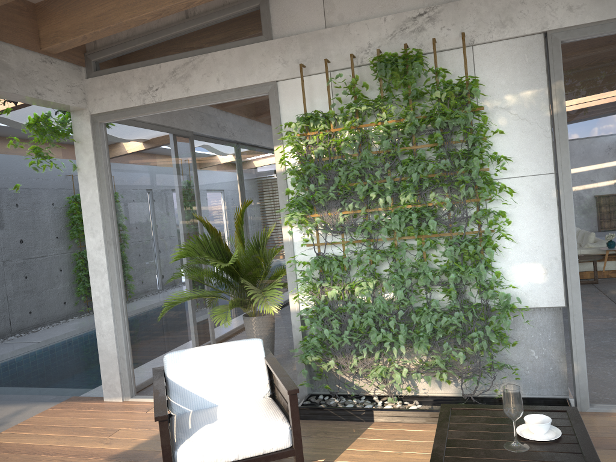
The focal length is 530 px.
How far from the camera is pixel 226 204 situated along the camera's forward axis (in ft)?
14.9

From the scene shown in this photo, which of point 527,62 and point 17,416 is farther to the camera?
point 17,416

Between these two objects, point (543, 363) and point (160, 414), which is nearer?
point (160, 414)

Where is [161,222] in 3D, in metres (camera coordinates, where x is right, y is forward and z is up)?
(-1.30, 4.75, 0.07)

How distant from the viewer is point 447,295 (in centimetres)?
391

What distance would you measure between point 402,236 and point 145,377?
107 inches

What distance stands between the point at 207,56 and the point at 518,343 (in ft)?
10.8

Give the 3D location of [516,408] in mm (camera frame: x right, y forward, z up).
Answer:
(951, 2433, -808)

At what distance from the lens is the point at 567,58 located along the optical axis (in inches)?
144

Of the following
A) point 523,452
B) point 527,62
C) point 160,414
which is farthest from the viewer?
point 527,62

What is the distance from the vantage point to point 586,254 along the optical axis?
3.70 metres

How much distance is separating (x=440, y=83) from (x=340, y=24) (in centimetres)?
90

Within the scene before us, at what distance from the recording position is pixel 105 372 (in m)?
4.98

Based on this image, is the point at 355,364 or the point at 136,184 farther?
the point at 136,184

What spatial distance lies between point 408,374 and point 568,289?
1.35 meters

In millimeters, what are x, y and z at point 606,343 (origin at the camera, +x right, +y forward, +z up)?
(2069, 3702, -779)

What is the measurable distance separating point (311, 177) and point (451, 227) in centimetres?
112

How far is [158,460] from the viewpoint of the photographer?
364 centimetres

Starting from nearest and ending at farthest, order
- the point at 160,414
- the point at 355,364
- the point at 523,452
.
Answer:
the point at 523,452 < the point at 160,414 < the point at 355,364

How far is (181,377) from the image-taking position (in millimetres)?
3421

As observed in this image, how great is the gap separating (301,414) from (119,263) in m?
2.18

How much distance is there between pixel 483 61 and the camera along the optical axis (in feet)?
12.5

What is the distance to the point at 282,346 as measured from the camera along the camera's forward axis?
4465 millimetres
